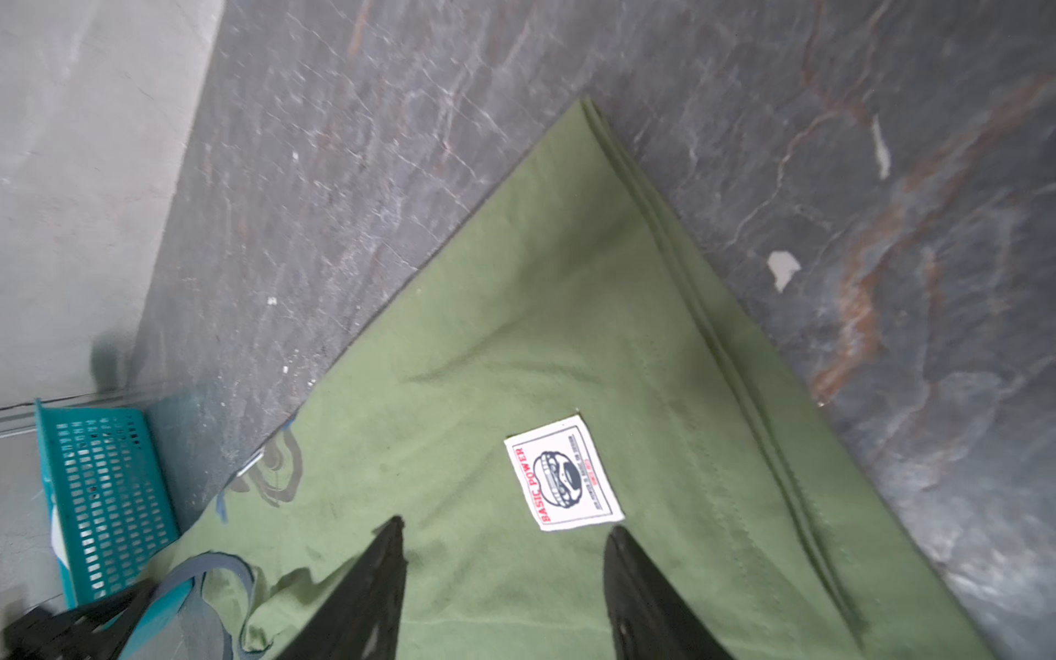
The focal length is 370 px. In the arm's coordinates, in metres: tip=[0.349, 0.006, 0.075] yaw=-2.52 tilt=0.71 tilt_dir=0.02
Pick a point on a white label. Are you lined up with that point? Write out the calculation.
White label: pixel (570, 496)
Going straight down, the gripper lands at: (607, 456)
Offset right in the image: about -0.015 m
Offset up in the image: about -0.020 m
Image right, in the arm's axes = (cos(yaw), sin(yaw)) = (cos(-2.52), sin(-2.52)) = (-0.813, -0.582)
Image up, in the arm's axes = (-sin(yaw), cos(yaw)) = (0.582, -0.813)
Move = offset right * image right + offset up * image up = -0.015 * (-0.813, -0.582) + (-0.020) * (0.582, -0.813) = (0.001, 0.025) m
New position = tip + move = (0.349, 0.006) + (0.001, 0.025) = (0.350, 0.031) m
Length of the move = sqrt(0.001^2 + 0.025^2) = 0.025 m
Lined up (within 0.02 m)? 0.025 >= 0.02, so no
